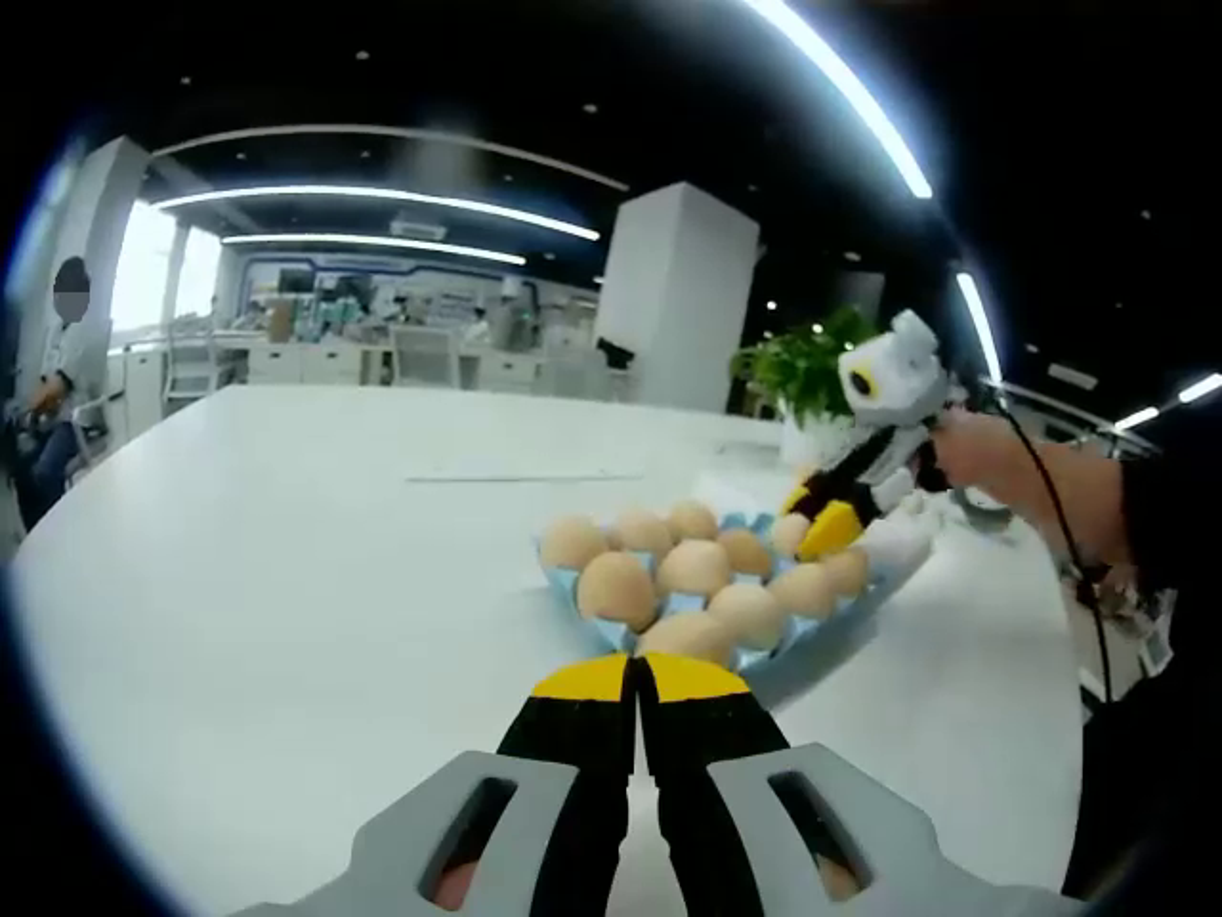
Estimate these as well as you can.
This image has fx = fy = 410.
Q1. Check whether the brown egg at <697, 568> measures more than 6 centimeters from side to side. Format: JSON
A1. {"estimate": false}

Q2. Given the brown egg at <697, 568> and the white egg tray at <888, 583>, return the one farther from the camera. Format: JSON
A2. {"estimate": "white egg tray"}

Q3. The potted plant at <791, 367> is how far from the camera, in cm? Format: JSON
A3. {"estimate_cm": 73.3}

